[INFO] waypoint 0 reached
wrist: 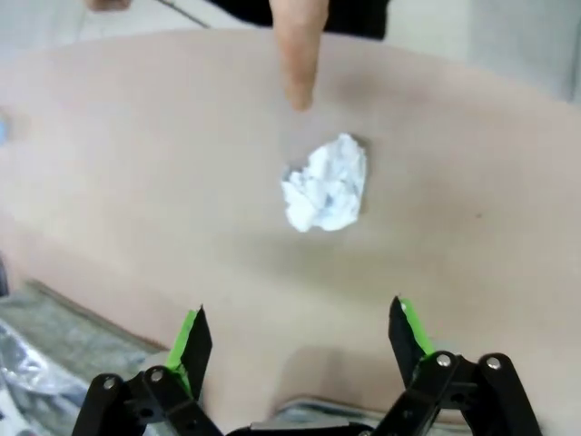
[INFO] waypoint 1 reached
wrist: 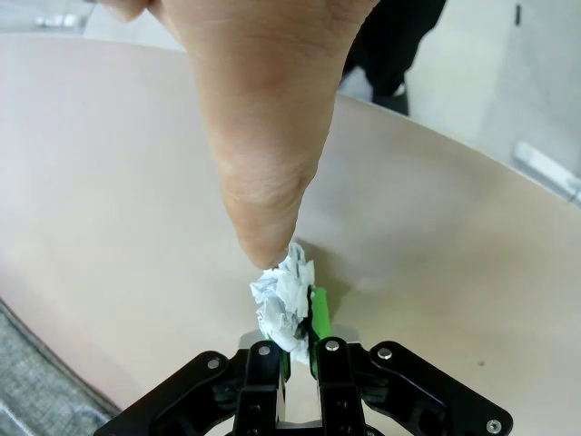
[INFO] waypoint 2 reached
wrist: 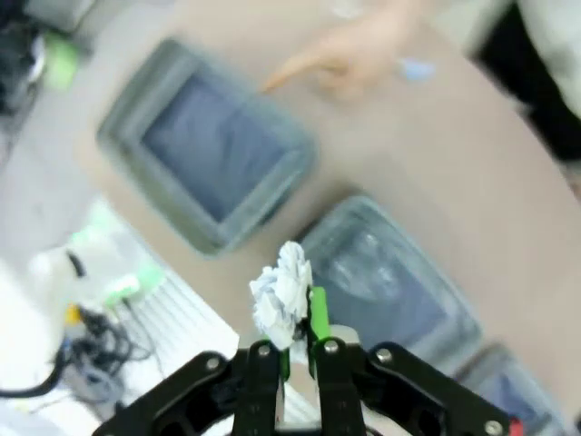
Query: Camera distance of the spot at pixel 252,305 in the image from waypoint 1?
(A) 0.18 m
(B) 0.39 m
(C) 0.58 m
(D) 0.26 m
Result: A
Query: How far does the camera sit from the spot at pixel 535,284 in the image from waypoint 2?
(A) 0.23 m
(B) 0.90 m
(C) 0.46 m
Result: C
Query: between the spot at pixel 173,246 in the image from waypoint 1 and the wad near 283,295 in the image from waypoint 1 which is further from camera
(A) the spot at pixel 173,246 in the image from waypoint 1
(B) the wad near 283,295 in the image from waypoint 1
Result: A
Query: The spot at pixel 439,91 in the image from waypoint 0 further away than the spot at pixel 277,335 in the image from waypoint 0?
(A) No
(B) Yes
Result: A
